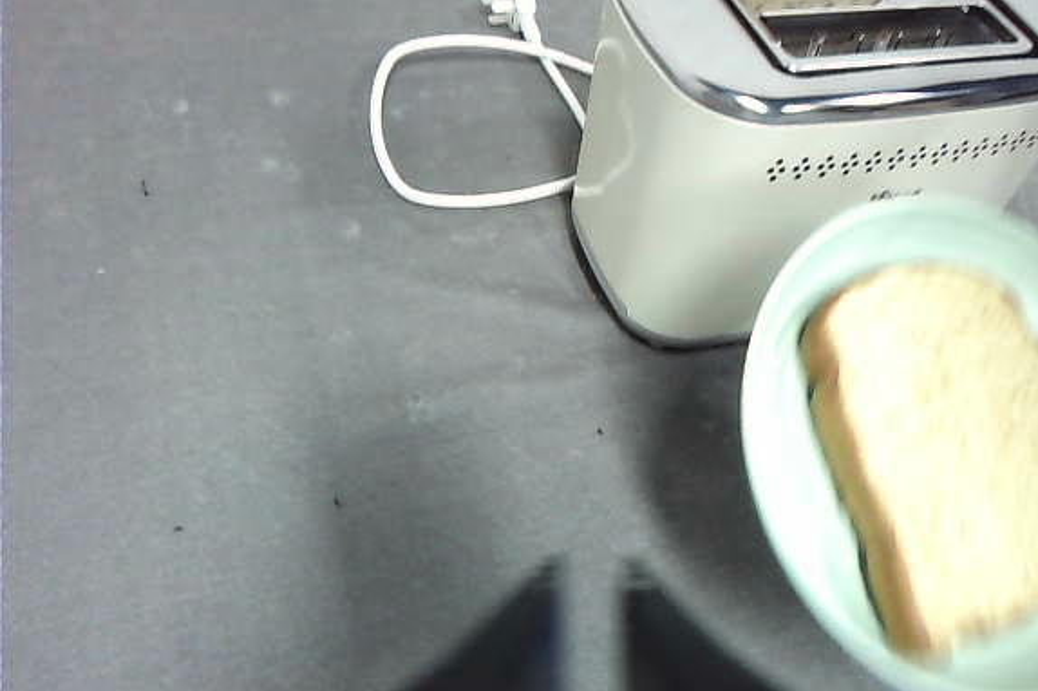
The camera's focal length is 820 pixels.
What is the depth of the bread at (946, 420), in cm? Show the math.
Actual span ≈ 15.3 cm
Edges: (885, 270), (1025, 615)
Apparent span = √((1025 - 885)² + (615 - 270)²) = 372 px
Depth = focal length · actual span / apparent span = 820 · 15.3 / 372 = 33.7 cm
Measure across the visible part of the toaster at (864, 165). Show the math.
Actual span ≈ 25.1 cm
Edges: (579, 165), (1031, 165)
Apparent span = 1031 - 579 = 452 px
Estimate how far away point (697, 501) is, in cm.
45.0
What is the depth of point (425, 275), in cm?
51.7
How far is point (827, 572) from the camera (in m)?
0.30
